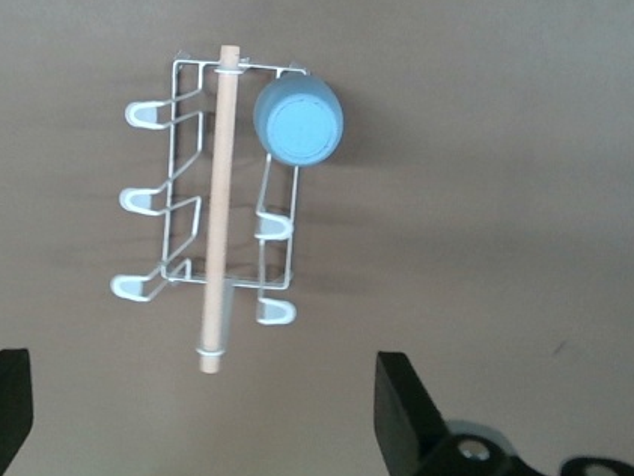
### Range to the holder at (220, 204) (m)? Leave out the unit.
0.427

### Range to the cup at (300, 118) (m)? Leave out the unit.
0.426

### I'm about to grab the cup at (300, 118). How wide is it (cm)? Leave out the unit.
6.5

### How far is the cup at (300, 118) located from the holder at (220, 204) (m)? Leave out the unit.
0.085

